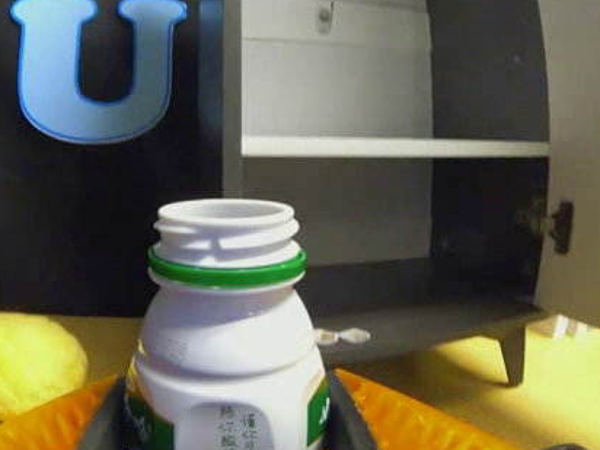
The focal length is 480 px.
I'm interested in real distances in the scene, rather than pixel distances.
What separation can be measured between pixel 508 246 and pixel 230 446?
20.73 inches

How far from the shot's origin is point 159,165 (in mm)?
746

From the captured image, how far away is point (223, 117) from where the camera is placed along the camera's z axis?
1.089 ft

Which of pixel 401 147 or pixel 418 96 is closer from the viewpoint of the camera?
pixel 401 147

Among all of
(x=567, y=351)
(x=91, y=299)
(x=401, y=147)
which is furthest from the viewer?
(x=91, y=299)

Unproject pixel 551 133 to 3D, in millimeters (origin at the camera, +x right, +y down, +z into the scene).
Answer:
(287, -103, 462)

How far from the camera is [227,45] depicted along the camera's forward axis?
1.070 ft

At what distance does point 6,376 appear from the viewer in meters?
0.369

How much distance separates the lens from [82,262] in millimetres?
734

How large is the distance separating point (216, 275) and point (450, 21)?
687 millimetres

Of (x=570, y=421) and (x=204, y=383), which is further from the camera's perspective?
(x=570, y=421)

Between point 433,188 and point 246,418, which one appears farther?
point 433,188

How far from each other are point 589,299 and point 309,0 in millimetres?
577

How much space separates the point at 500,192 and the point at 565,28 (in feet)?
0.799

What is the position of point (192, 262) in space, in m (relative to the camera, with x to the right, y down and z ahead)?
(-0.024, 0.010, 0.104)

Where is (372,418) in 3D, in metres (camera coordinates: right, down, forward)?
(0.021, 0.060, 0.116)

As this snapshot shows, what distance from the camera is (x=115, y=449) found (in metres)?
0.110

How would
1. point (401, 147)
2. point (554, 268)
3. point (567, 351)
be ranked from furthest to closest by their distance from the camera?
point (567, 351), point (554, 268), point (401, 147)

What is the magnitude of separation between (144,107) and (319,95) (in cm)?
29.6

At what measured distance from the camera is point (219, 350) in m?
0.104

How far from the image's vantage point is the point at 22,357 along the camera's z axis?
389 millimetres

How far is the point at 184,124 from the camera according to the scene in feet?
2.454

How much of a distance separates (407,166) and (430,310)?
282mm
